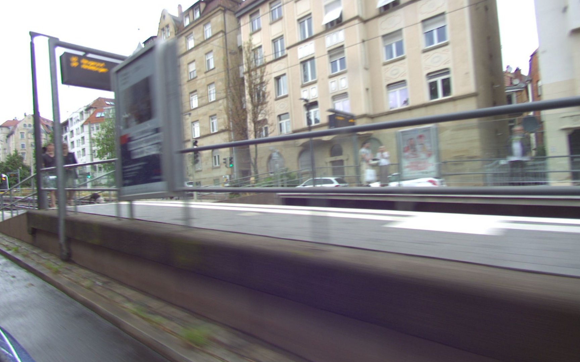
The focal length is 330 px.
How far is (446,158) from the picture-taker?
40.0 feet

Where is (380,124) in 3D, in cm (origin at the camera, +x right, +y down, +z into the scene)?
(621, -381, 2328)

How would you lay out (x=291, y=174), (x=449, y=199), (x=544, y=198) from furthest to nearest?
(x=449, y=199), (x=544, y=198), (x=291, y=174)

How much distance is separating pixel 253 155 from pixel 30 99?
7142mm

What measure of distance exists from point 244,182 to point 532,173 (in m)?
2.13

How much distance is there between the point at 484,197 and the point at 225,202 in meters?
7.35

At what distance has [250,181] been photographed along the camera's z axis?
301cm

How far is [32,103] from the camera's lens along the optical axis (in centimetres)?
732

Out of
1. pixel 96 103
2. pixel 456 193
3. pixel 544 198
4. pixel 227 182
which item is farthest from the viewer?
pixel 96 103

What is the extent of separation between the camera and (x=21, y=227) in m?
7.95

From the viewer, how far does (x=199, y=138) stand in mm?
3475

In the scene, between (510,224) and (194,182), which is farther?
(194,182)

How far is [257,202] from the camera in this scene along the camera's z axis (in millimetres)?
5718

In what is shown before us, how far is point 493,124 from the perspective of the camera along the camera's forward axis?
23538 mm

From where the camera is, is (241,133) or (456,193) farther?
(456,193)

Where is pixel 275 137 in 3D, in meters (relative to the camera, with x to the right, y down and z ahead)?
(-0.13, -0.35, 2.82)

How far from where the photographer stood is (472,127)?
19.8m

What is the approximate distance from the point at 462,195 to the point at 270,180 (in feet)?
28.2

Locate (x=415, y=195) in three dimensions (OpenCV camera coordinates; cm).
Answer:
(388, 45, 1064)

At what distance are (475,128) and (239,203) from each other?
18.5 meters

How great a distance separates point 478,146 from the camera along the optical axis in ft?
64.2

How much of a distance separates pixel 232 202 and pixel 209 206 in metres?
0.50

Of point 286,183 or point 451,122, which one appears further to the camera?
point 451,122
